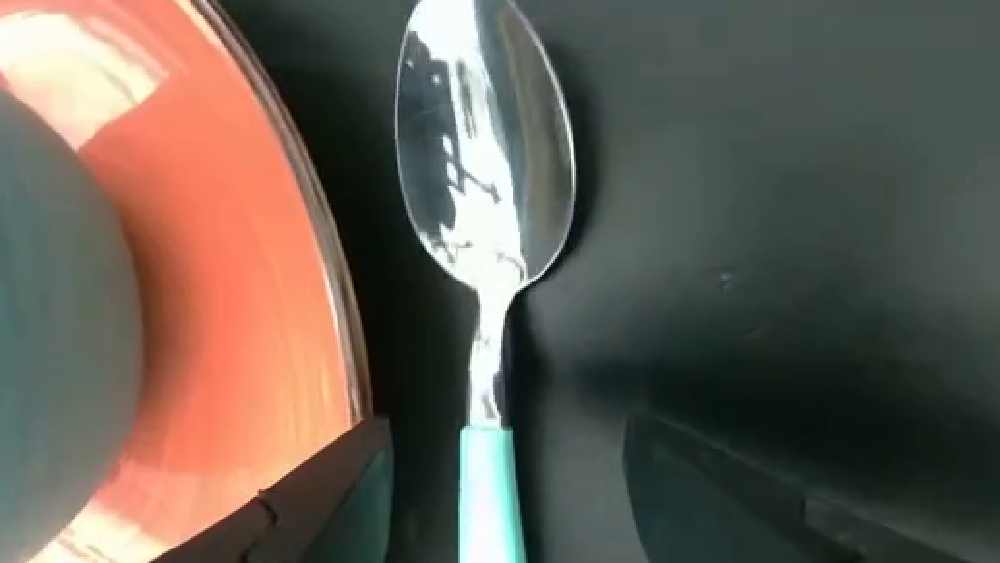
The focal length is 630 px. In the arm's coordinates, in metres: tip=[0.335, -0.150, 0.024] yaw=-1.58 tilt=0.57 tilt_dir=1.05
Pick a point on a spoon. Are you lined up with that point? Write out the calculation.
Spoon: pixel (488, 159)
Spot straight below the gripper: (547, 430)
Offset right in the picture ≈ -0.007 m
Offset up in the picture ≈ 0.051 m
Picture right, in the arm's axes = (cos(yaw), sin(yaw)) = (cos(-1.58), sin(-1.58)) = (-0.009, -1.000)
Picture up, in the arm's axes = (-sin(yaw), cos(yaw)) = (1.000, -0.009)
Move = offset right × picture right + offset up × picture up = -0.007 × (-0.009, -1.000) + 0.051 × (1.000, -0.009) = (0.051, 0.007) m
New position = tip + move = (0.335, -0.150) + (0.051, 0.007) = (0.386, -0.143) m
Length of the move = √(0.051² + 0.007²) = 0.051 m
Lined up (within 0.02 m)? 0.051 ≥ 0.02, so no
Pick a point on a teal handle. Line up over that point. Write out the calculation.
Teal handle: pixel (490, 546)
Spot straight below the gripper: (547, 430)
Offset right in the picture ≈ -0.008 m
Offset up in the picture ≈ -0.022 m
Picture right, in the arm's axes = (cos(yaw), sin(yaw)) = (cos(-1.58), sin(-1.58)) = (-0.009, -1.000)
Picture up, in the arm's axes = (-sin(yaw), cos(yaw)) = (1.000, -0.009)
Move = offset right × picture right + offset up × picture up = -0.008 × (-0.009, -1.000) + (-0.022) × (1.000, -0.009) = (-0.022, 0.008) m
New position = tip + move = (0.335, -0.150) + (-0.022, 0.008) = (0.313, -0.142) m
Length of the move = √((-0.022)² + 0.008²) = 0.023 m
Already lined up (within 0.02 m)? 0.023 ≥ 0.02, so no
